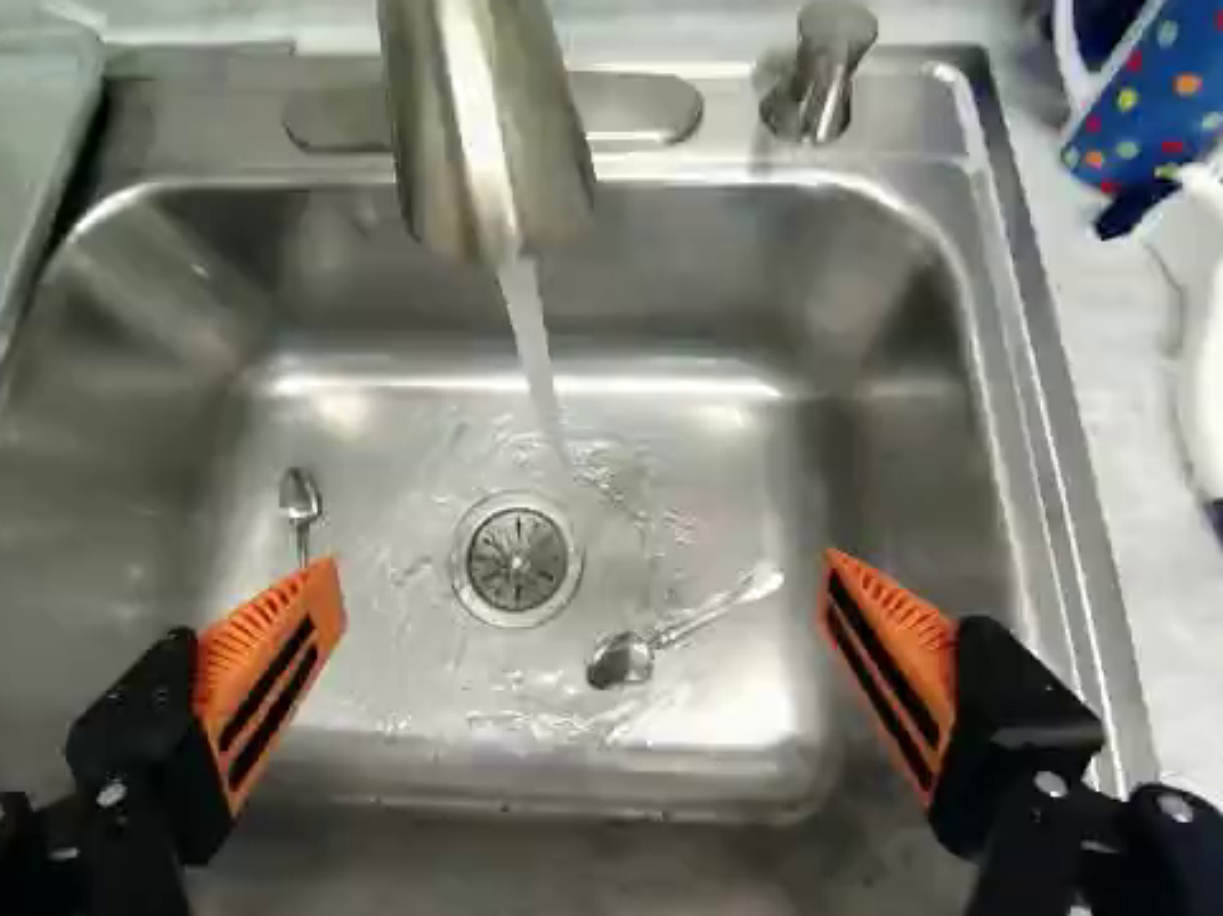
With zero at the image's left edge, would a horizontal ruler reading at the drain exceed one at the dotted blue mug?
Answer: No
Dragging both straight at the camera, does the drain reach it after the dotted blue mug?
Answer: Yes
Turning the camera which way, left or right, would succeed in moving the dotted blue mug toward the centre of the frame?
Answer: Right
